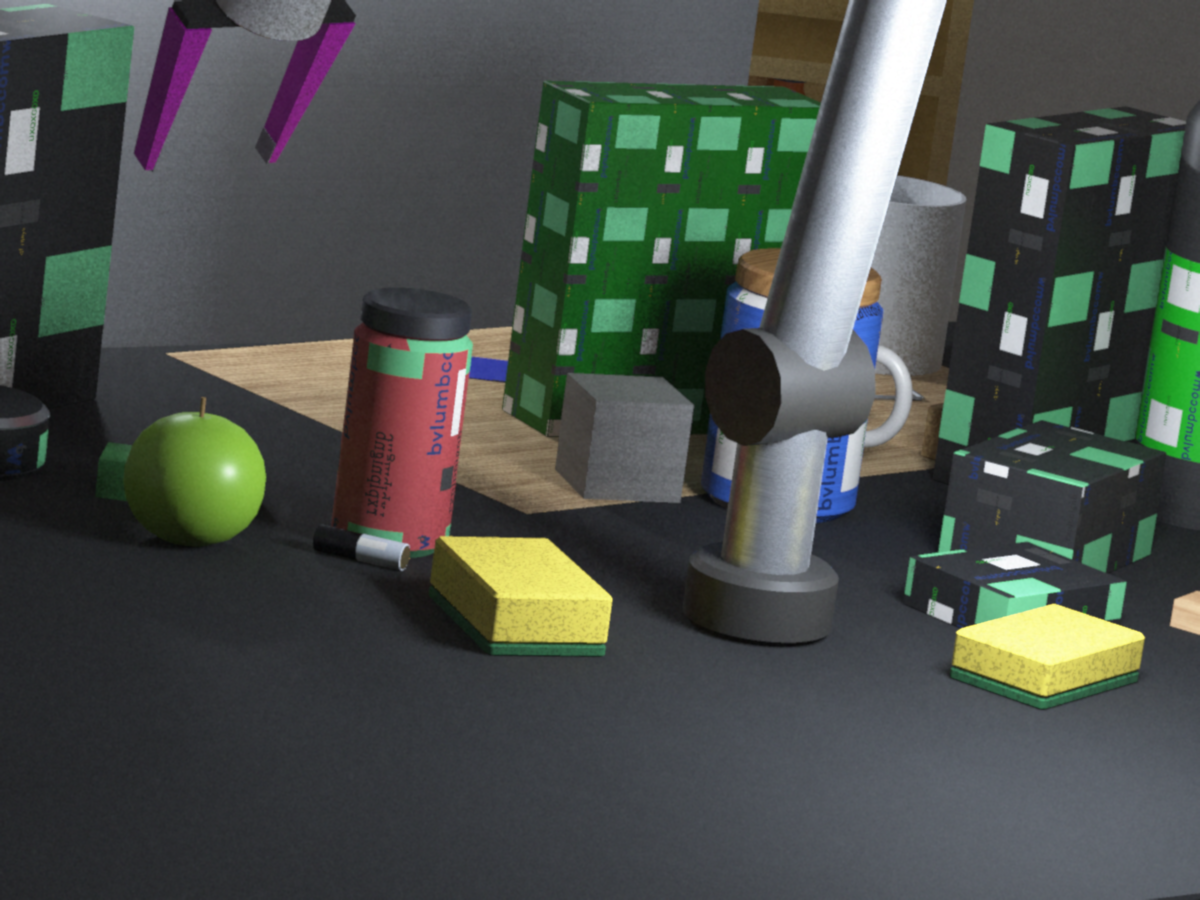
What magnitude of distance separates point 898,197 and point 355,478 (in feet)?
2.336

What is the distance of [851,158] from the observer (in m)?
2.351

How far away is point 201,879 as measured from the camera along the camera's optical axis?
1993 mm

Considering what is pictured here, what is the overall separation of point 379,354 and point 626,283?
0.334 meters

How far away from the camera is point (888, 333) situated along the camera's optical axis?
3024 mm

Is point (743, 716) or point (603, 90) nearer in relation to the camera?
point (743, 716)

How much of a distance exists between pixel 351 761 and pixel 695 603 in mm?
319

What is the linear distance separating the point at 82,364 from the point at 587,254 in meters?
0.299

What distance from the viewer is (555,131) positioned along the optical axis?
275.4 centimetres

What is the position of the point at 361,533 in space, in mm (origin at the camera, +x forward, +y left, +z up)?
(2476, 125, -44)

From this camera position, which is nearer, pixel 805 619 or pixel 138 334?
pixel 805 619

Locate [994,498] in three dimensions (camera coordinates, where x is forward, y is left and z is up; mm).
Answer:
(2602, -217, -27)

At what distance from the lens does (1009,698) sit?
7.832ft

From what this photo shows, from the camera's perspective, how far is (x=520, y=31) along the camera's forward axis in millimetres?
3304

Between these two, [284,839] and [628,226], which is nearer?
[284,839]

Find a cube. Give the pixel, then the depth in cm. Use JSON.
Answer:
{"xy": [623, 438], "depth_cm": 264.6}

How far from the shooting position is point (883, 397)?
296.3 cm

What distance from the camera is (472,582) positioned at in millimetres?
2368
